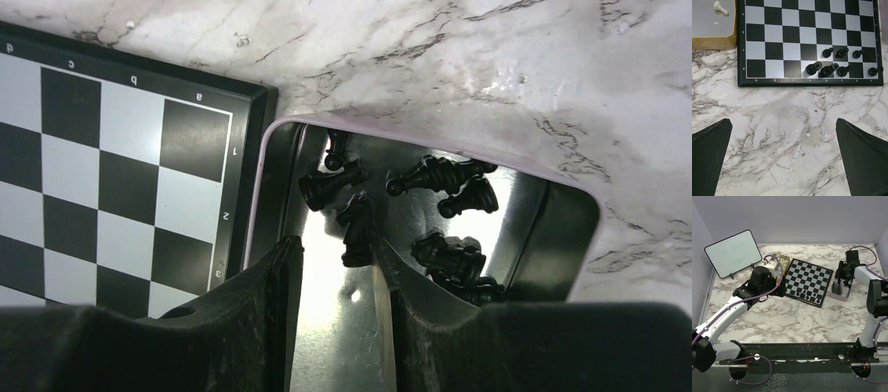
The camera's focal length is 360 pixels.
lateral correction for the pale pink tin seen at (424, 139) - right
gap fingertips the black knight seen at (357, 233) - 1.7 centimetres
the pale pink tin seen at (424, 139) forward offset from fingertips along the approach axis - 3.8 centimetres
